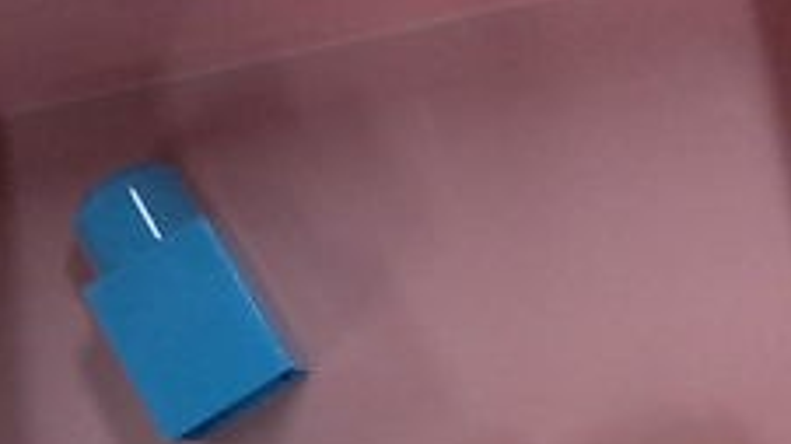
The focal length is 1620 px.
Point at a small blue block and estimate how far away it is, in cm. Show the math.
Position in the image: (190, 330)
Endpoints: (100, 187), (238, 411)
Size in pixels = sqrt((238 - 100)^2 + (411 - 187)^2) = 263 px
Physical size: about 5.8 cm
Distance = focal length * physical size / size in pixels = 1620 * 5.8 / 263 = 35.7 cm
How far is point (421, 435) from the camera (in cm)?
36.6
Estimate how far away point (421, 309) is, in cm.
37.1
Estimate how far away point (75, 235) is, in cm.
38.3
